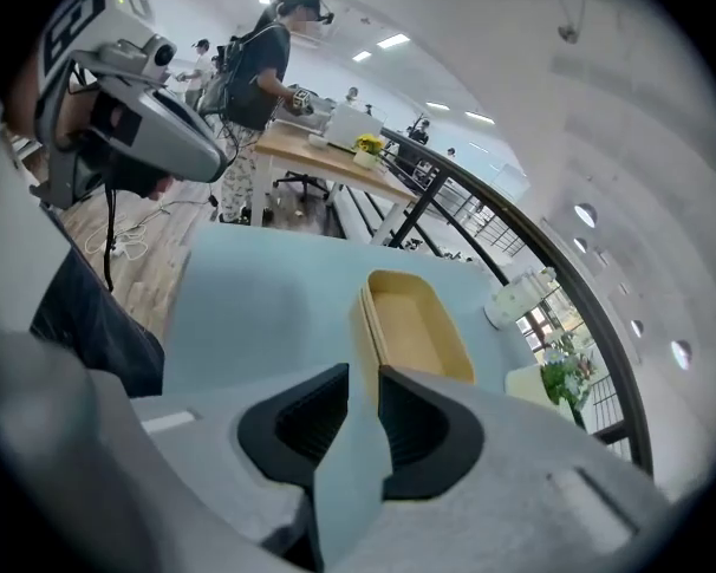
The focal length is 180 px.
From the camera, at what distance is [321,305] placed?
23.1cm

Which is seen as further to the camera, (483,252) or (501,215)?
(483,252)

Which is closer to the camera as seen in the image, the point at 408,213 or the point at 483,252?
the point at 483,252

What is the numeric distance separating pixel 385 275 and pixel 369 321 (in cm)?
7.3

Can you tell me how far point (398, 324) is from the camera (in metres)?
0.241

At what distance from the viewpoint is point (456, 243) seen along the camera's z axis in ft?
10.416

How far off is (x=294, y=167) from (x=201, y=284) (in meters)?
0.651

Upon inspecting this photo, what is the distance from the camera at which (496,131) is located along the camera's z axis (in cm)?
255.7

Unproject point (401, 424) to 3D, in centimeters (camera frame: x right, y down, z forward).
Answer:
(2.2, 7.2, 7.9)

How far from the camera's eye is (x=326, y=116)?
3.274 feet

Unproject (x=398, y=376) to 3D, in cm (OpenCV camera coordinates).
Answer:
(2.1, 4.7, 8.7)

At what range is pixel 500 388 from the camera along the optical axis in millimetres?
264

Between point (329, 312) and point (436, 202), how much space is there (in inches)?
38.02

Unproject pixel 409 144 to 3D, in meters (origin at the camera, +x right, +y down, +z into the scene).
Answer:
(0.363, -1.007, 1.025)

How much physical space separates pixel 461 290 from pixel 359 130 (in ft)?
3.459

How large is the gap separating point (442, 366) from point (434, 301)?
0.294 feet

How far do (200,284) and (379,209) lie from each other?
4.521 feet

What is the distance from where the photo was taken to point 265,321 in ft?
0.611

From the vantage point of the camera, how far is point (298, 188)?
187.2 cm

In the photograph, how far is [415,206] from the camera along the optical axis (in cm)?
103.2

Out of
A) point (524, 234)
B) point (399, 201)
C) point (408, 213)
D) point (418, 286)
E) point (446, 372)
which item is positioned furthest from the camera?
point (408, 213)

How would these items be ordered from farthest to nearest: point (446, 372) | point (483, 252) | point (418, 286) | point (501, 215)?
point (483, 252)
point (501, 215)
point (418, 286)
point (446, 372)

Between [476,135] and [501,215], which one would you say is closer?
[501,215]
